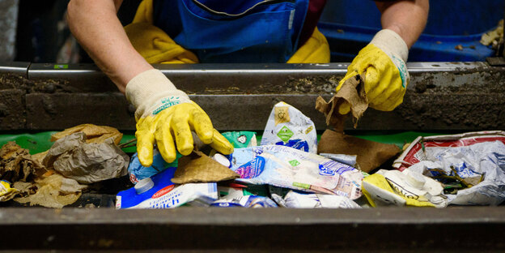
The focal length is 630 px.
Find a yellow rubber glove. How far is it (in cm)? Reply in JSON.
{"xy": [168, 119], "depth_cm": 106.8}
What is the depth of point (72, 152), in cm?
117.3
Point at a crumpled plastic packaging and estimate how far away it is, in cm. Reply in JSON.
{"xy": [295, 171], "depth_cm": 111.2}
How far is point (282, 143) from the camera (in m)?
1.206
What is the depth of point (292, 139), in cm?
120.3
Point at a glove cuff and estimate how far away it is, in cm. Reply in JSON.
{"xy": [153, 93], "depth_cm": 114.4}
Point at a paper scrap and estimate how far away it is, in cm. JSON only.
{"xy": [86, 159], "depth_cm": 114.6}
